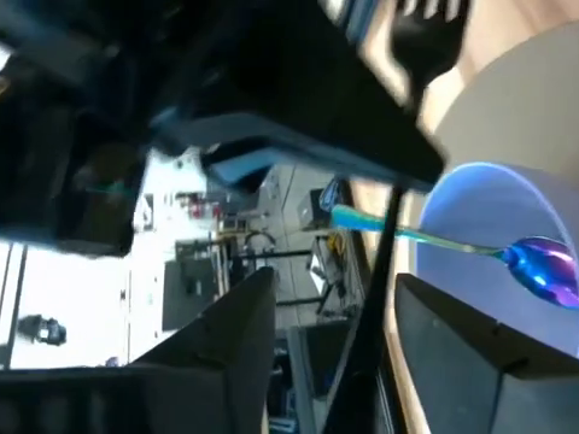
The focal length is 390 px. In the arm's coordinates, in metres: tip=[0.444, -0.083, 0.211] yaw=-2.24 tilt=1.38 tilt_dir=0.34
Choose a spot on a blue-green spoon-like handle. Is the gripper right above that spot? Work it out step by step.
Blue-green spoon-like handle: pixel (350, 218)
Where the gripper would land: right of the picture
Error right in the picture ≈ -0.202 m
Error up in the picture ≈ 0.066 m
Picture right, in the arm's axes = (cos(yaw), sin(yaw)) = (cos(-2.24), sin(-2.24)) = (-0.620, -0.784)
Picture up, in the arm's axes = (-sin(yaw), cos(yaw)) = (0.784, -0.620)
Move = error right × picture right + error up × picture up = -0.202 × (-0.620, -0.784) + 0.066 × (0.784, -0.620) = (0.177, 0.117) m
Target = tip + move = (0.444, -0.083) + (0.177, 0.117) = (0.621, 0.034) m
Distance to move = √(0.177² + 0.117²) = 0.212 m
Lined up (within 0.02 m)? 0.212 ≥ 0.02, so no
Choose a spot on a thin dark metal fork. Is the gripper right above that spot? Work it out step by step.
Thin dark metal fork: pixel (427, 36)
Where the gripper would land: right of the picture
Error right in the picture ≈ 0.005 m, after correcting for the viewing angle (in raw pixels, the point is left of the landing spot)
Error up in the picture ≈ 0.082 m
Picture right, in the arm's axes = (cos(yaw), sin(yaw)) = (cos(-2.24), sin(-2.24)) = (-0.620, -0.784)
Picture up, in the arm's axes = (-sin(yaw), cos(yaw)) = (0.784, -0.620)
Move = error right × picture right + error up × picture up = 0.005 × (-0.620, -0.784) + 0.082 × (0.784, -0.620) = (0.061, -0.055) m
Target = tip + move = (0.444, -0.083) + (0.061, -0.055) = (0.505, -0.138) m
Distance to move = √(0.061² + (-0.055)²) = 0.082 m
Lined up (within 0.02 m)? 0.082 ≥ 0.02, so no
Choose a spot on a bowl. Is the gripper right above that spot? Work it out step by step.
Bowl: pixel (497, 204)
Where the gripper would land: right of the picture
Error right in the picture ≈ -0.119 m
Error up in the picture ≈ 0.063 m
Picture right, in the arm's axes = (cos(yaw), sin(yaw)) = (cos(-2.24), sin(-2.24)) = (-0.620, -0.784)
Picture up, in the arm's axes = (-sin(yaw), cos(yaw)) = (0.784, -0.620)
Move = error right × picture right + error up × picture up = -0.119 × (-0.620, -0.784) + 0.063 × (0.784, -0.620) = (0.123, 0.054) m
Target = tip + move = (0.444, -0.083) + (0.123, 0.054) = (0.567, -0.029) m
Distance to move = √(0.123² + 0.054²) = 0.134 m
Lined up (within 0.02 m)? 0.134 ≥ 0.02, so no
